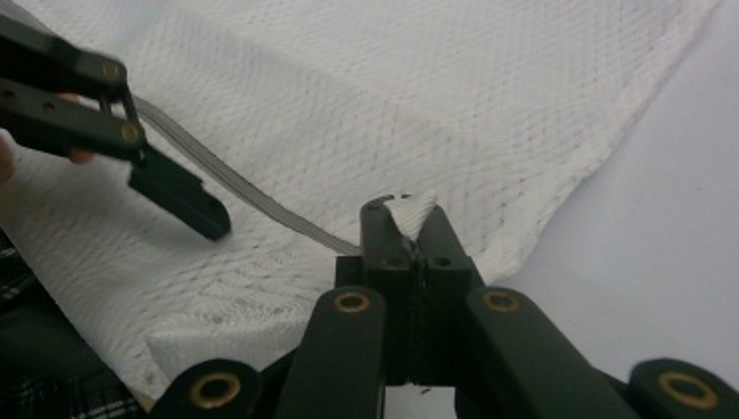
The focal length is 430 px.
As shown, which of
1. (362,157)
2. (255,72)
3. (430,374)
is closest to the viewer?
(430,374)

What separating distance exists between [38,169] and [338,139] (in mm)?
163

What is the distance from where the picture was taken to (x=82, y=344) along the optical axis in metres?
0.24

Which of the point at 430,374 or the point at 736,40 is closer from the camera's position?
the point at 430,374

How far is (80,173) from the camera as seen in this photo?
221mm

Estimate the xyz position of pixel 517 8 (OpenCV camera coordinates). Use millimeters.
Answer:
(87, -118, 254)

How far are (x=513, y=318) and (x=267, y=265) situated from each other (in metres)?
0.14

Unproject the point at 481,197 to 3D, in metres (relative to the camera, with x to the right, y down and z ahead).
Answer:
(0.049, -0.005, 0.189)

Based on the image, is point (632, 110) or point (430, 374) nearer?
point (430, 374)

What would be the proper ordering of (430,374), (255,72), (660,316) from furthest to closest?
(255,72) > (660,316) > (430,374)

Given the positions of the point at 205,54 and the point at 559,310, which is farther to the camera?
the point at 205,54

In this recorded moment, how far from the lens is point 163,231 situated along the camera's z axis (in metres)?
0.20

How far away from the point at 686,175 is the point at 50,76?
280 mm

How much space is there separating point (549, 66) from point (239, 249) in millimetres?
185

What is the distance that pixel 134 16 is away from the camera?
28.3cm

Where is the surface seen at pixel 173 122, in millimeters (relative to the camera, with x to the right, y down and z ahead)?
(-108, -48, 235)

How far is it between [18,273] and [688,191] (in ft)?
1.22

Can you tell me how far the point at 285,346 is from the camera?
144 mm

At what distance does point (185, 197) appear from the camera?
7.04 inches

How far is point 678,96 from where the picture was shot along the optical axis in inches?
8.54

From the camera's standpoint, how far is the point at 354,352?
62mm

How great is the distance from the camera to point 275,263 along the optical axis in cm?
18.7

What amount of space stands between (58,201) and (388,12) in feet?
0.69
